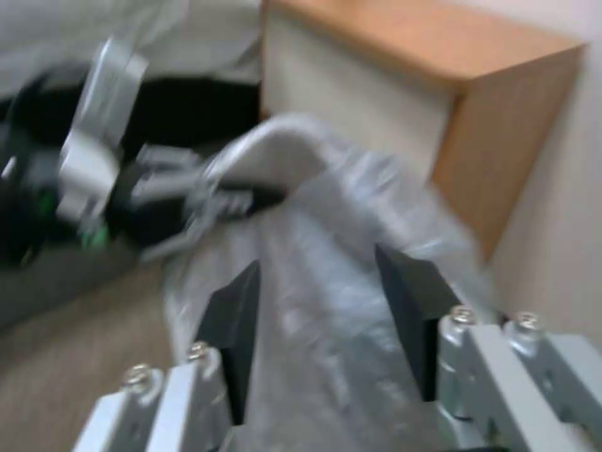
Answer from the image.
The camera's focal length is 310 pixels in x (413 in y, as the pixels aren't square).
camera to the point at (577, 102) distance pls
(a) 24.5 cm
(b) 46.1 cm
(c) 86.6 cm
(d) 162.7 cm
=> (b)
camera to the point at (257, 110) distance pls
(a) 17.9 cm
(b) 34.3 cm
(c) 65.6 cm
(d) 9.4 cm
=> (c)
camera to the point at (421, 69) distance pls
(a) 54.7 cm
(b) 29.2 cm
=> (b)
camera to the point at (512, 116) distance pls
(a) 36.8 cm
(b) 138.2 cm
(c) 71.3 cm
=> (a)
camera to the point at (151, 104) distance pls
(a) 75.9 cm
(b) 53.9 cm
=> (b)
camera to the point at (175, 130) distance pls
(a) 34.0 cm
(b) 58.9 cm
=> (b)
